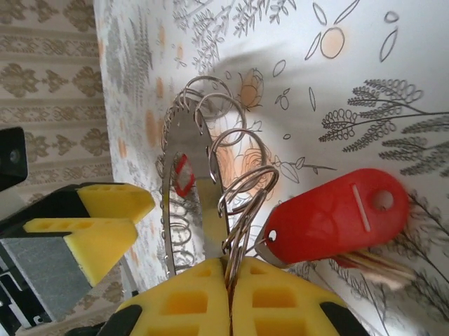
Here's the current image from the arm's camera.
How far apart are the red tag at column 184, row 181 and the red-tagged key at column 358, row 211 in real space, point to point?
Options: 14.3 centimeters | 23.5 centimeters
14.3 centimeters
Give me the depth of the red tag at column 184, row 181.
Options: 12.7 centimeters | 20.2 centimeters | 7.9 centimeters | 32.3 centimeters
20.2 centimeters
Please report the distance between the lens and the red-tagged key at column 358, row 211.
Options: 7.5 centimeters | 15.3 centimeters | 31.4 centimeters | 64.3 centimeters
7.5 centimeters
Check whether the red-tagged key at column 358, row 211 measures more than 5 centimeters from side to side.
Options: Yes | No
No
